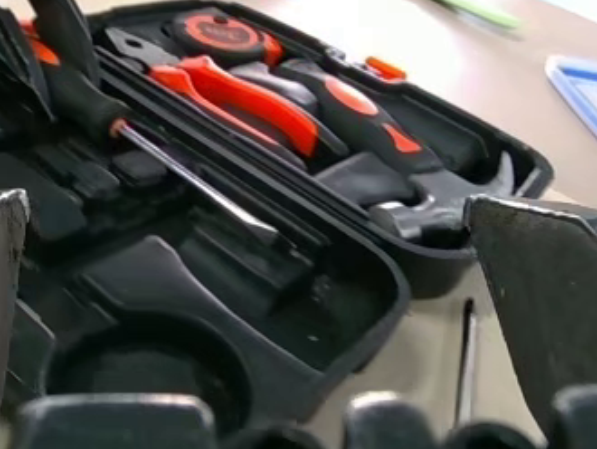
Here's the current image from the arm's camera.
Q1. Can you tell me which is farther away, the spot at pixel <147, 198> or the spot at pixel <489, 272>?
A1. spot at pixel <147, 198>

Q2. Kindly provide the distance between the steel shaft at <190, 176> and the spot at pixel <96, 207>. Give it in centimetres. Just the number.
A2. 4.2

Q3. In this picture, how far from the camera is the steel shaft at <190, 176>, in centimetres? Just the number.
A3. 28.5

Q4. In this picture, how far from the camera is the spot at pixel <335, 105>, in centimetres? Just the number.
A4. 36.8

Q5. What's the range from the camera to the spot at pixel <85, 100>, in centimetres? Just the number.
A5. 29.6

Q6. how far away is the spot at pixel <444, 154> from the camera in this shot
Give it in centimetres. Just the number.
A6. 36.9

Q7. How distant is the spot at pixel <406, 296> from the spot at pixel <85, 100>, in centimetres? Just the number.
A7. 15.5

